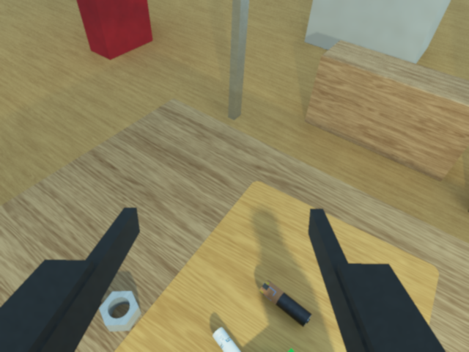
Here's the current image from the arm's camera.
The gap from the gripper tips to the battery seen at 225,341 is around 0.269 m.
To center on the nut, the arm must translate left.
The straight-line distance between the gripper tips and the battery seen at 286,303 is 0.284 m.
